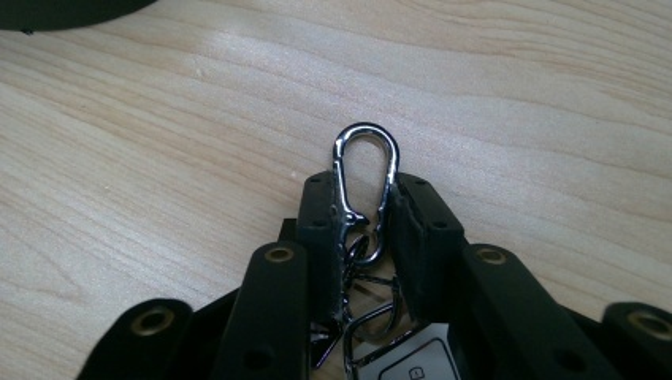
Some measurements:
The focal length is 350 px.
Measured from the camera, the silver carabiner clip at (362, 168) is 11 cm away.
Measured from the camera, pixel (446, 78) is 12 cm away.
Measured from the camera, pixel (522, 92) is 12 cm away.
Measured from the camera, pixel (200, 282) is 11 cm away.
